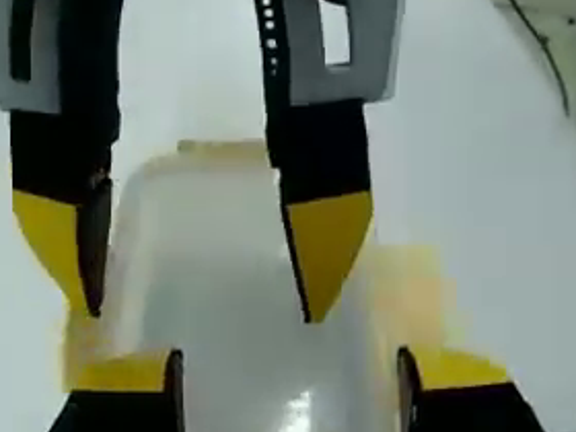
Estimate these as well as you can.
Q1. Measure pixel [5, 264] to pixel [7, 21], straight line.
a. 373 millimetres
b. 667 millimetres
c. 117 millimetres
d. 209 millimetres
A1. d. 209 millimetres

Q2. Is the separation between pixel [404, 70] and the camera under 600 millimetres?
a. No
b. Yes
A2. b. Yes

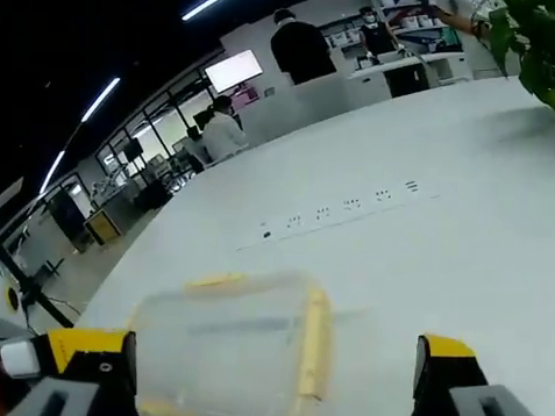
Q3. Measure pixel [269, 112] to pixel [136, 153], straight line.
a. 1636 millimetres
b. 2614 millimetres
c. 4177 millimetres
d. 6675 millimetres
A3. c. 4177 millimetres

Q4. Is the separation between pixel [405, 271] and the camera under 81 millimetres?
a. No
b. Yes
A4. a. No

